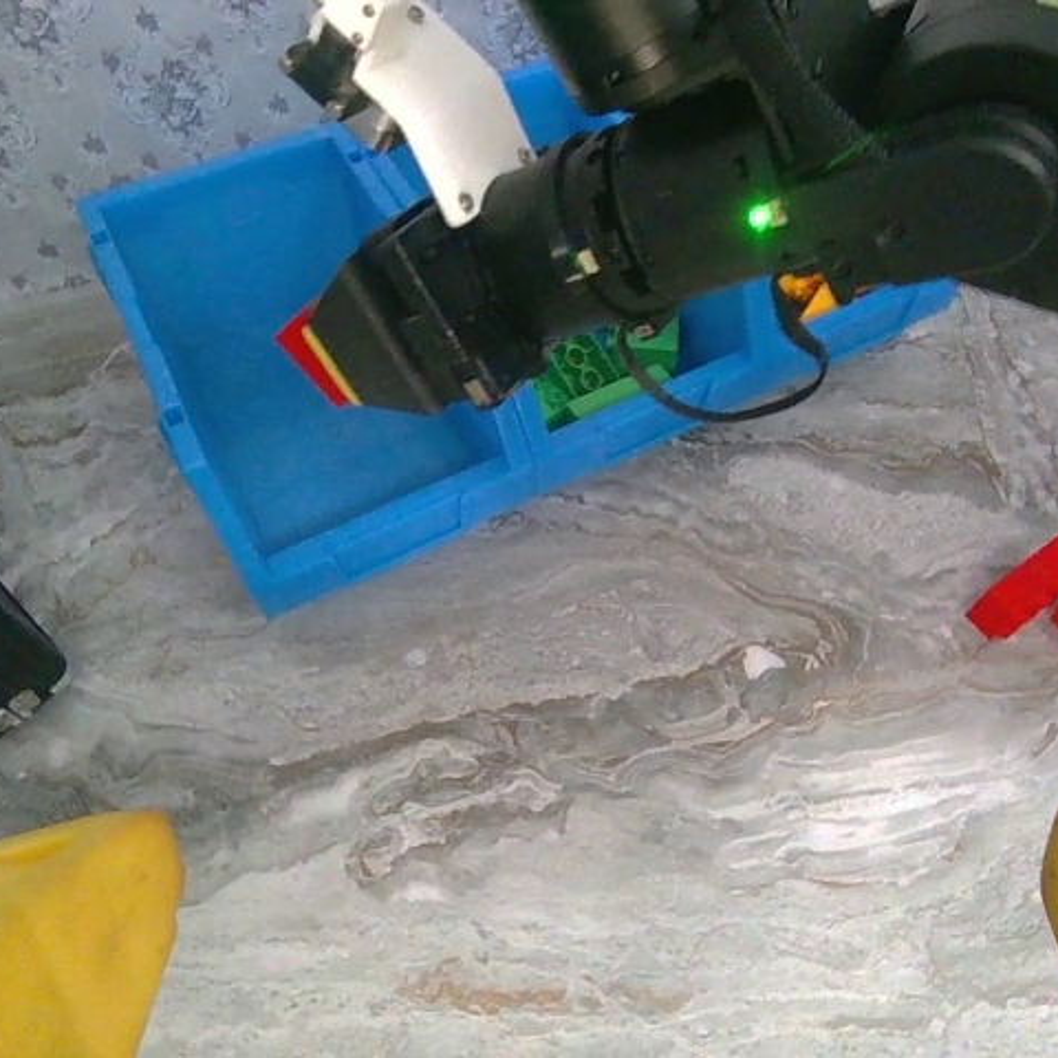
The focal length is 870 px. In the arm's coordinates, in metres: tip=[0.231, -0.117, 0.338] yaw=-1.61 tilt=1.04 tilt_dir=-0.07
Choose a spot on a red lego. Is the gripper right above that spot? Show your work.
Red lego: at (305, 353)
Spot straight below the gripper: (577, 1040)
Gap right in the image ≈ -0.105 m
Gap up in the image ≈ 0.210 m
Image right, in the arm's axes = (cos(yaw), sin(yaw)) = (cos(-1.61), sin(-1.61)) = (-0.039, -0.999)
Image up, in the arm's axes = (-sin(yaw), cos(yaw)) = (0.999, -0.039)
Move = gap right * image right + gap up * image up = -0.105 * (-0.039, -0.999) + 0.210 * (0.999, -0.039) = (0.214, 0.097) m
New position = tip + move = (0.231, -0.117) + (0.214, 0.097) = (0.445, -0.020) m
Distance to move = sqrt(0.214^2 + 0.097^2) = 0.235 m
Lined up (within 0.02 m)? 0.235 >= 0.02, so no
